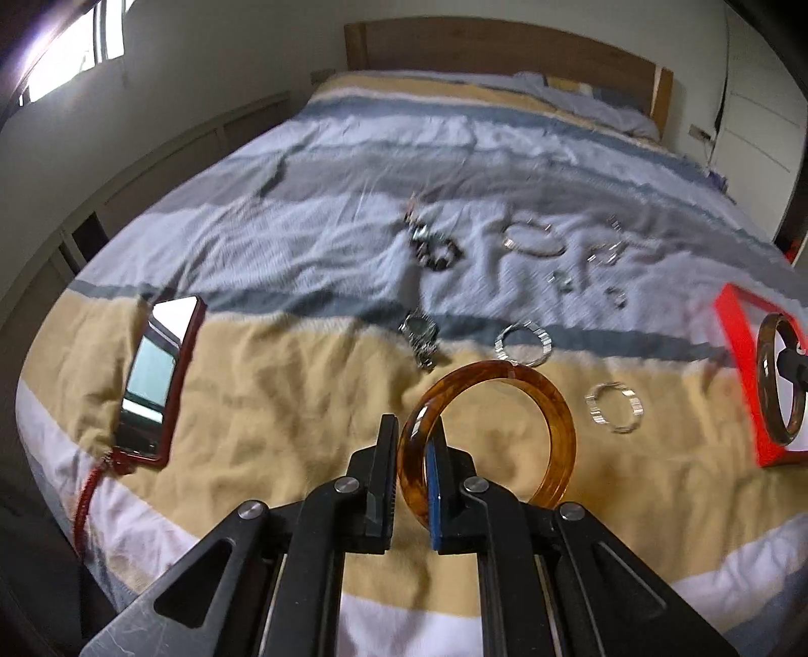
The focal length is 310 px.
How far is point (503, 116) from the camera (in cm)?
75.5
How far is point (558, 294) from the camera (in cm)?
23.9
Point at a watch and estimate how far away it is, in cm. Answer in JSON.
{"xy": [419, 327], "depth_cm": 22.0}
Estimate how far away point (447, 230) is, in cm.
29.7
